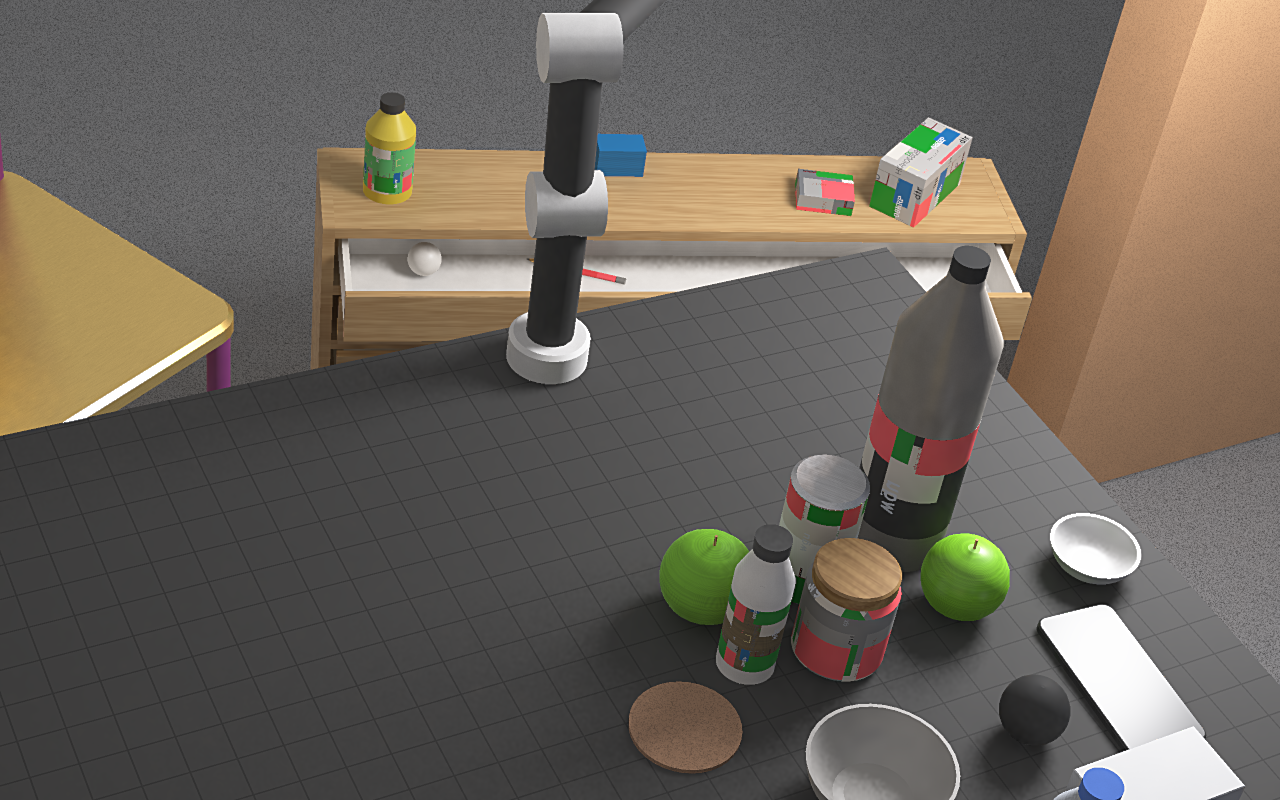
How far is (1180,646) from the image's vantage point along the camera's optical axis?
181.7cm

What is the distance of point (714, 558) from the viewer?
1.724 metres

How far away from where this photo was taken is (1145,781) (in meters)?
1.610

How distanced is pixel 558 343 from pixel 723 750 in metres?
0.465

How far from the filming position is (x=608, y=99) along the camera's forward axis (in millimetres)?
3730

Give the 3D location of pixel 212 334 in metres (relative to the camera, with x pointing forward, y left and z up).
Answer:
(2.413, 0.487, 0.075)

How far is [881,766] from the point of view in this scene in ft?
5.473

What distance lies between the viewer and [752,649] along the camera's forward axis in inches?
66.72

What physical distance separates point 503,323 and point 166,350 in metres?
0.422

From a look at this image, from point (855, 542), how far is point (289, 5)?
7.909ft

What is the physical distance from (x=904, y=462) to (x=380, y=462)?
0.461 m

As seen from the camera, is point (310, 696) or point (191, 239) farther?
point (191, 239)

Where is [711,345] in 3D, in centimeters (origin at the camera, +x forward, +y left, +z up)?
(204.9, -6.9, 5.3)

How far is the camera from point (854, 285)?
7.059ft

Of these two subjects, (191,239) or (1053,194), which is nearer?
(191,239)

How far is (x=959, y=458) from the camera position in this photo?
1.769m

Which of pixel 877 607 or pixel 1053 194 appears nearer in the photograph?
pixel 877 607
